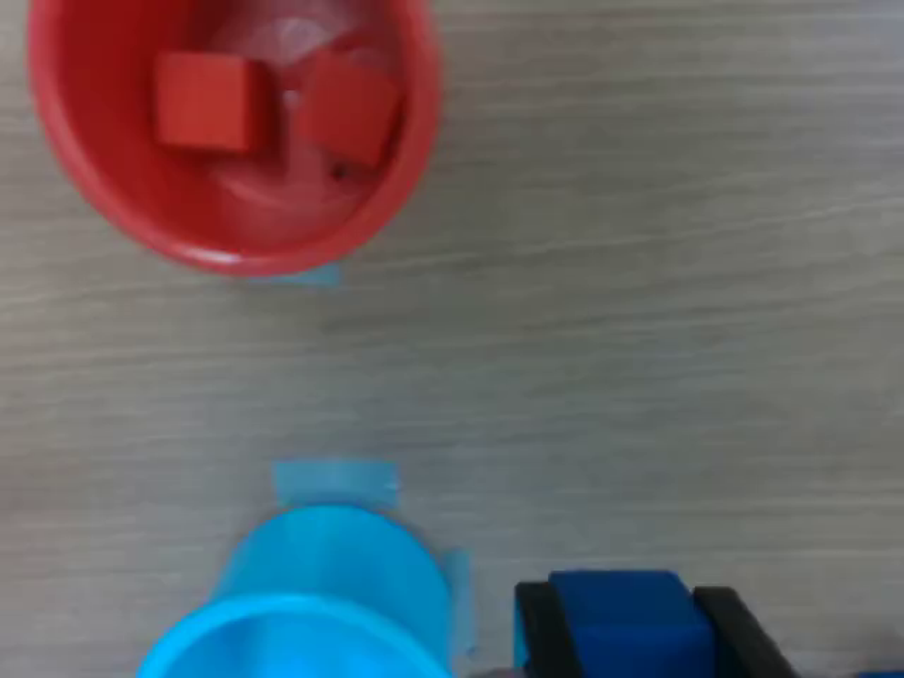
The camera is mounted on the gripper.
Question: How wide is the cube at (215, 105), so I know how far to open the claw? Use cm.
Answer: Somewhere near 3.6 centimeters.

